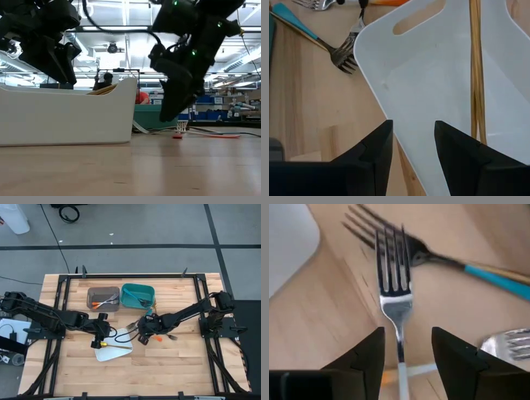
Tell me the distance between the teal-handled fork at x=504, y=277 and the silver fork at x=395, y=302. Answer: around 3.3 inches
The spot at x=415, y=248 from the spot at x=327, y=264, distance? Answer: around 2.8 inches
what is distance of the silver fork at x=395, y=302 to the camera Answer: around 5.2 inches
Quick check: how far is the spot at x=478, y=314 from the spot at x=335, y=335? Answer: around 4.2 inches
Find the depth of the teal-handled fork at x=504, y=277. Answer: around 5.3 inches
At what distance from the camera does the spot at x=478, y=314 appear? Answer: around 5.3 inches
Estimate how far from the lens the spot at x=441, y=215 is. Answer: around 5.8 inches
